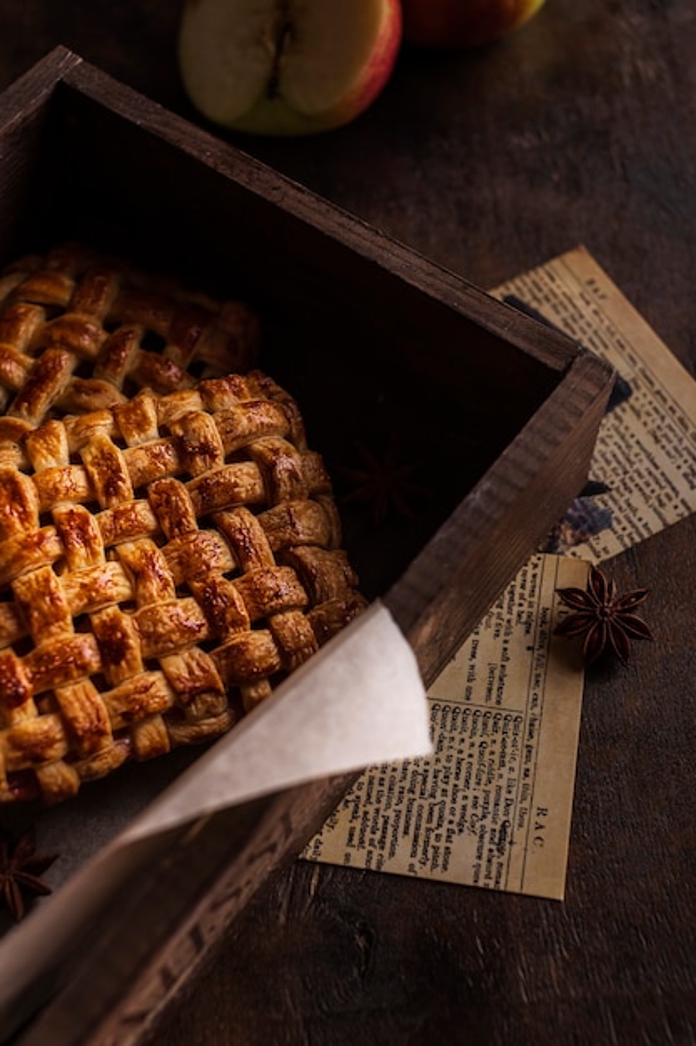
Distance of the yellowed paper at (481, 759) from the lens, in cm?
Answer:
59.8 cm
How far into the scene is the star anise at (603, 617), counting from the camera, in cm?
Answer:
60.9 cm
How much more depth does the point at (189, 74) have than the point at (20, 104), in cm?
Answer:
9.4 cm
Tell me the distance from the viewpoint to the point at (237, 421). In cm, please.
Answer:
58.0 cm
In three-dimensional space, how far apart are the yellowed paper at (481, 759) and the star anise at (603, 617), in cm?
Answer:
5.4 cm
